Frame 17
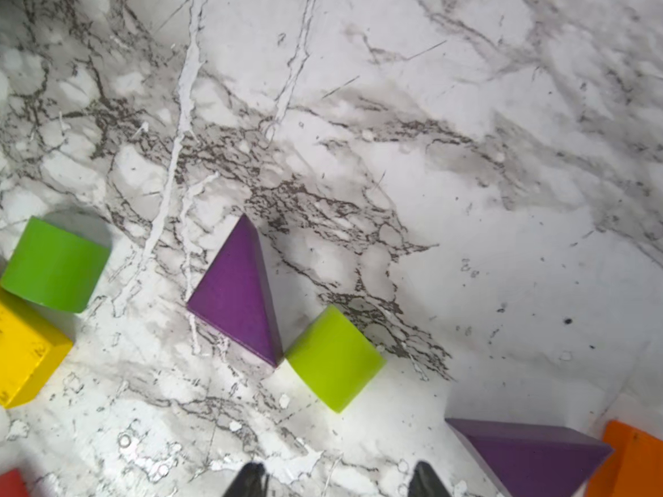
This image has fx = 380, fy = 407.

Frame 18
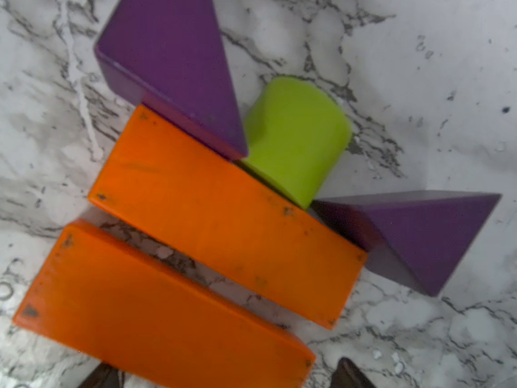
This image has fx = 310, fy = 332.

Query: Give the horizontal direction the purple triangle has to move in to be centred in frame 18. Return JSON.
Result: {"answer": "right"}
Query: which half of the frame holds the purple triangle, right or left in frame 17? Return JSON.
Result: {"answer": "right"}
